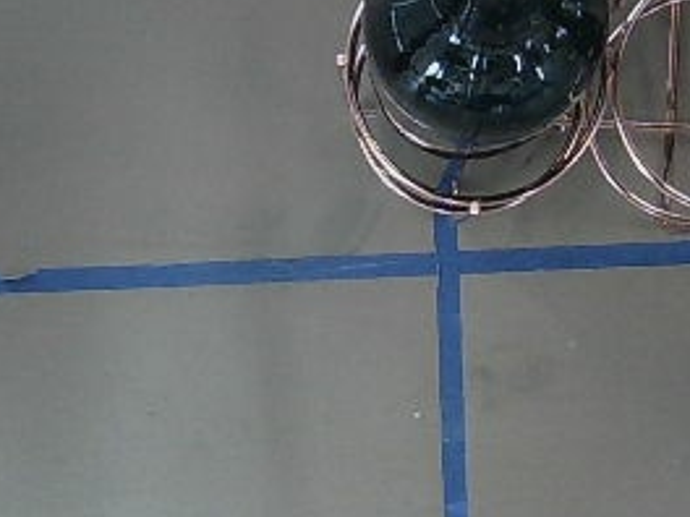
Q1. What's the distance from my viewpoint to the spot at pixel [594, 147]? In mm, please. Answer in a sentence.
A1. I'd estimate 487 mm.

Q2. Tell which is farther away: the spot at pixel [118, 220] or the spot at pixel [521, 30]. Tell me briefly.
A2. Looks like the spot at pixel [118, 220].

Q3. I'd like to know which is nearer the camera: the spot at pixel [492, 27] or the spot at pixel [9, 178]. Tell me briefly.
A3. Looks like the spot at pixel [492, 27].

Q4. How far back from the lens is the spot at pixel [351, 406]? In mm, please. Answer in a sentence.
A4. That's 507 mm.

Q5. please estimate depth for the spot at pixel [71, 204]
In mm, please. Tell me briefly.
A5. Around 516 mm.

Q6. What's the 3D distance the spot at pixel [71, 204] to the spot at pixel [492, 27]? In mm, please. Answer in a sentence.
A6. I'd say 253 mm.

